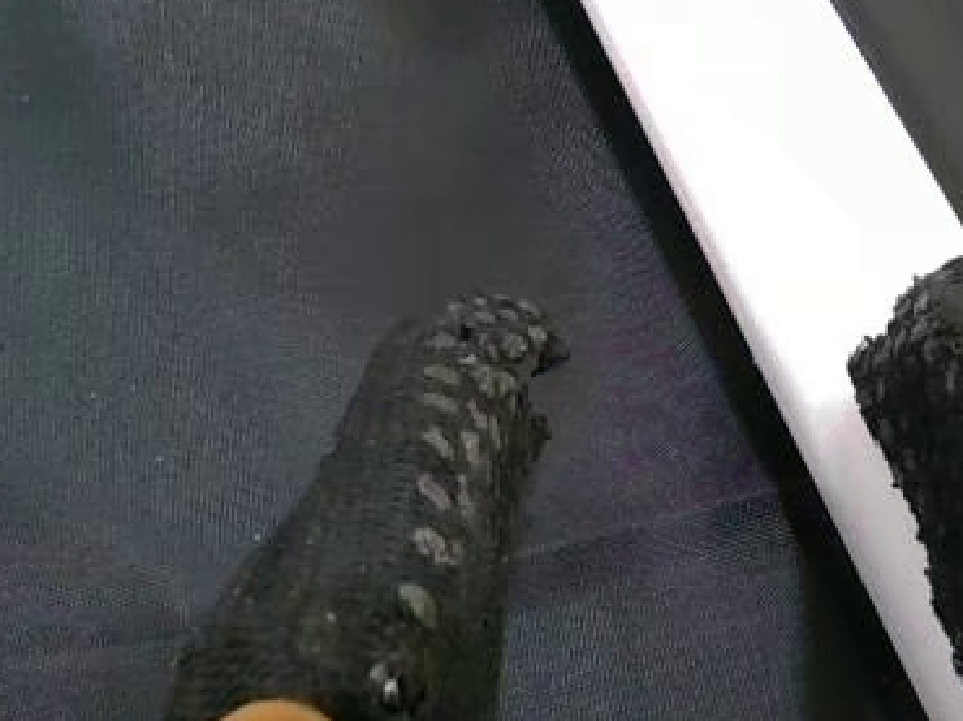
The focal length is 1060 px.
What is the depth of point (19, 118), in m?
0.145
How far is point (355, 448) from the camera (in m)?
0.073
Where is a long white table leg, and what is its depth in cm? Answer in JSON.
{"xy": [691, 92], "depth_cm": 13.9}
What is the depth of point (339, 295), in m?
0.140
